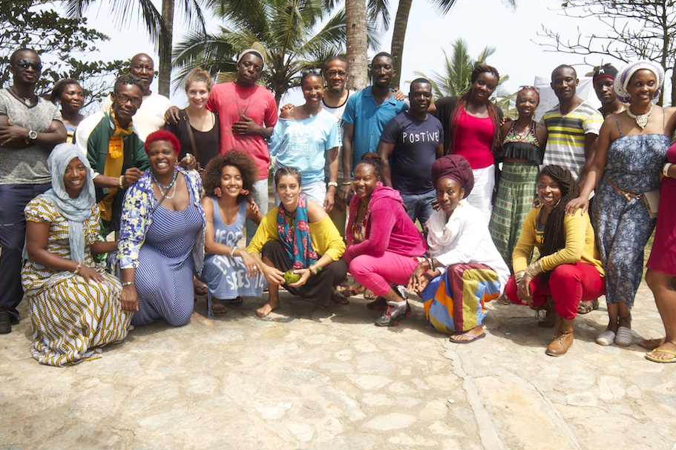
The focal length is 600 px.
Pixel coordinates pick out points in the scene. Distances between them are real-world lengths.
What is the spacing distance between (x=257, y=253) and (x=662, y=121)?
307 cm

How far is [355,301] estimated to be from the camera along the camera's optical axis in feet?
17.0

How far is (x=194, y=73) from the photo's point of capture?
5061 mm

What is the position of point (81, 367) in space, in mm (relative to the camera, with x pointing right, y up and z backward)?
(-1551, -864, -3668)

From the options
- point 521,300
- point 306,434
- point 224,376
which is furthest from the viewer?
point 521,300

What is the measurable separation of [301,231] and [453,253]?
1161 millimetres

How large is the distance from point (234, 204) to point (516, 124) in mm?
2403

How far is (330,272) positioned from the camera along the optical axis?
4597 millimetres

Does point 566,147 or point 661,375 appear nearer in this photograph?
point 661,375

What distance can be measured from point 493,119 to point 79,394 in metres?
3.60

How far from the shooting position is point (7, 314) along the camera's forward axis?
4278 millimetres

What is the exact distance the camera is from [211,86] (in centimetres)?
508

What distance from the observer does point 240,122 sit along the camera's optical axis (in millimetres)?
5073

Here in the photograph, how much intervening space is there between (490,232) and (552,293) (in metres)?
1.13

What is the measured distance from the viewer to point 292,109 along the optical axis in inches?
202

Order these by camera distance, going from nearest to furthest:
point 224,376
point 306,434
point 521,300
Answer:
point 306,434 < point 224,376 < point 521,300

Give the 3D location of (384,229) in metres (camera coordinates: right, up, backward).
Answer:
(0.34, -0.03, -4.41)

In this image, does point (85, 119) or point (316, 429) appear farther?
point (85, 119)

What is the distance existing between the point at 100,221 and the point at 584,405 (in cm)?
347

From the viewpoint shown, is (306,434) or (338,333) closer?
(306,434)

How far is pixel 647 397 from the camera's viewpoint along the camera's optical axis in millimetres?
3355

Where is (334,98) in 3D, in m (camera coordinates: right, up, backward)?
(-0.03, 1.14, -5.35)

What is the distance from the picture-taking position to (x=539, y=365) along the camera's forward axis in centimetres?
384
